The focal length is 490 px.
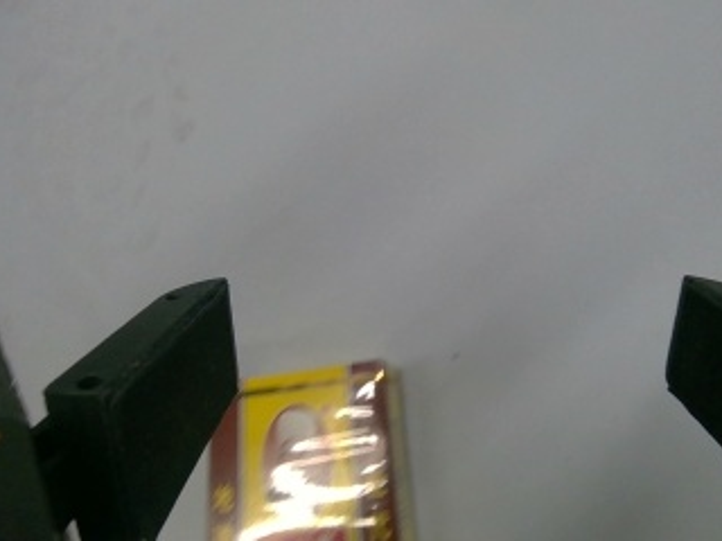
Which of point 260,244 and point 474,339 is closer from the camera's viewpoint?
point 474,339

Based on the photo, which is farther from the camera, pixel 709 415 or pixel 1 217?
pixel 1 217

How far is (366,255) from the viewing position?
0.19 metres

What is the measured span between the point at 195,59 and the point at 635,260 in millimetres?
218

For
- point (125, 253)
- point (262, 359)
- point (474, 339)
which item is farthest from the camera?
point (125, 253)

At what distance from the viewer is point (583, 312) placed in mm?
159

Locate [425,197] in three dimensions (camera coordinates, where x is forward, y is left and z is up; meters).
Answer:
(0.188, -0.025, 0.028)

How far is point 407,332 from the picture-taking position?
17.5 centimetres

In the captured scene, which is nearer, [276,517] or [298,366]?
[276,517]

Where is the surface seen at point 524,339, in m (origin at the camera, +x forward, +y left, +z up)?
(0.163, -0.056, -0.023)

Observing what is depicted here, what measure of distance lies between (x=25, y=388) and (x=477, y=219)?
200mm

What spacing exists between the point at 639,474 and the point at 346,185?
0.14m

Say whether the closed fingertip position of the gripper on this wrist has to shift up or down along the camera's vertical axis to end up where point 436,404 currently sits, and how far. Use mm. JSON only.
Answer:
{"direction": "down", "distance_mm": 39}

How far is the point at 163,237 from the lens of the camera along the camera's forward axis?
0.22 meters

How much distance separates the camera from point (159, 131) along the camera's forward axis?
0.778ft

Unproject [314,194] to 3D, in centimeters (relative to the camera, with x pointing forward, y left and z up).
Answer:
(20.3, 1.9, 3.1)

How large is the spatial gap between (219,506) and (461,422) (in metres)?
0.08

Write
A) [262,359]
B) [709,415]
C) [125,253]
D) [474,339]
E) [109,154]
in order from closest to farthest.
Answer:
1. [709,415]
2. [474,339]
3. [262,359]
4. [125,253]
5. [109,154]

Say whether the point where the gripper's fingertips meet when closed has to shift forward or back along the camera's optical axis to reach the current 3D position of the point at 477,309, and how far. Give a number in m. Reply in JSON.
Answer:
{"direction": "forward", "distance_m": 0.059}

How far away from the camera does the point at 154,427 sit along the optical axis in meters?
0.07

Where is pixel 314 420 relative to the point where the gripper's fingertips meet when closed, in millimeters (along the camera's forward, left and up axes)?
(40, 33, -40)

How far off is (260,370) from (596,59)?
0.18 m

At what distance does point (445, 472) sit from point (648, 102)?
15.2cm

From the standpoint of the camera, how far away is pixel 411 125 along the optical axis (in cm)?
19.9

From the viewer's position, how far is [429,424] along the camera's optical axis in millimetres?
163

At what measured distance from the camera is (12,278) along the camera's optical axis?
0.772 feet

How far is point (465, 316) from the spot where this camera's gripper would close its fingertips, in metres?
0.06
